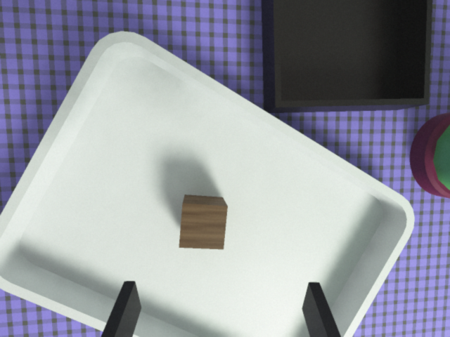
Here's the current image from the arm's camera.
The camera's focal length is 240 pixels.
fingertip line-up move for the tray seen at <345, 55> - 118 mm right and 102 mm up
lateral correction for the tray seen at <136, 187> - left
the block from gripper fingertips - 76 mm
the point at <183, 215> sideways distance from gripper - 31 mm left
